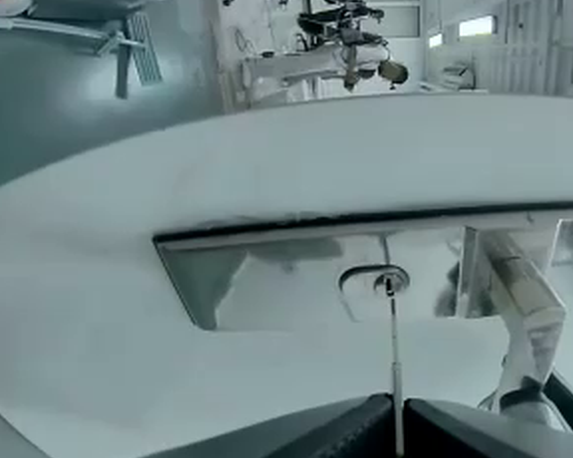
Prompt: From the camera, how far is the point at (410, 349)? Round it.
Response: 18 cm

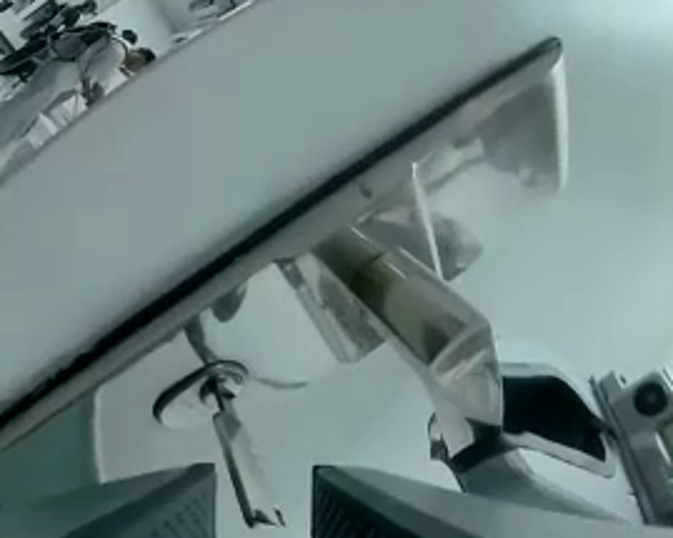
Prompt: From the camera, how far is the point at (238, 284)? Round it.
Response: 11 cm

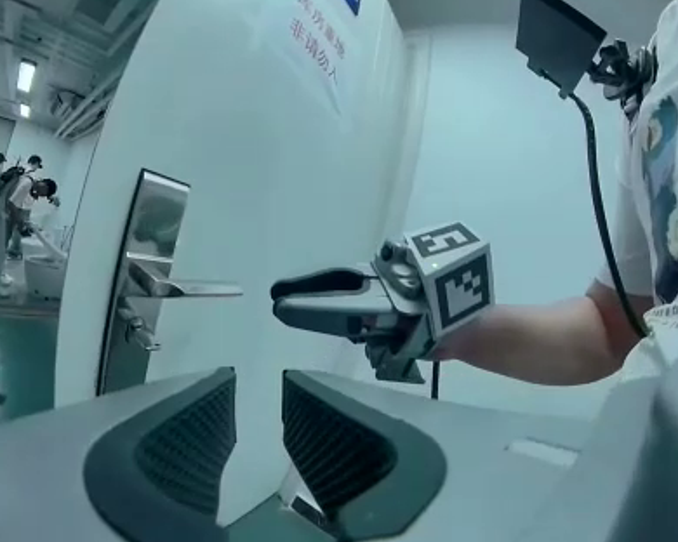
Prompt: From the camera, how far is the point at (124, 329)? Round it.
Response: 25 cm

